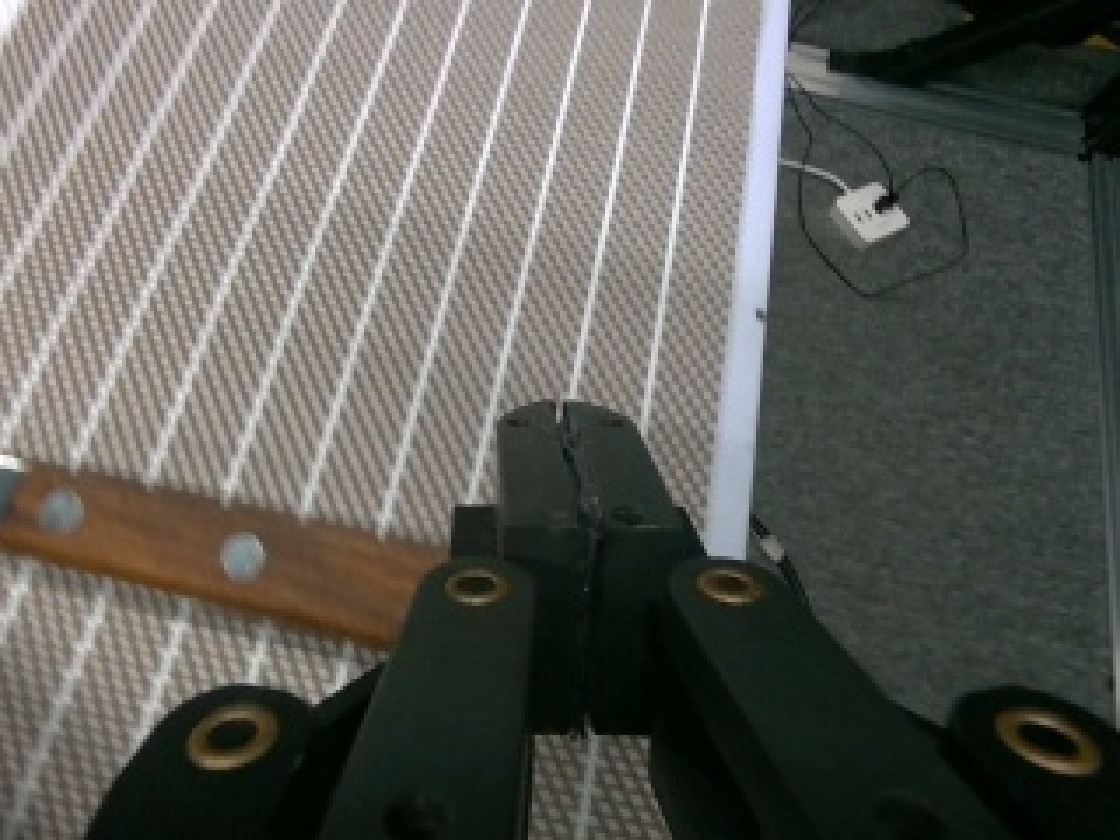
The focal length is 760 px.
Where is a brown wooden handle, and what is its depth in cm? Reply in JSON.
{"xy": [127, 533], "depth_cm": 11.2}
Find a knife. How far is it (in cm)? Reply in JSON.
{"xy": [320, 575], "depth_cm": 10.9}
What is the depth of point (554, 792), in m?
0.108
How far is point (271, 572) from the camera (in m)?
0.111
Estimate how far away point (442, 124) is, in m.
0.150
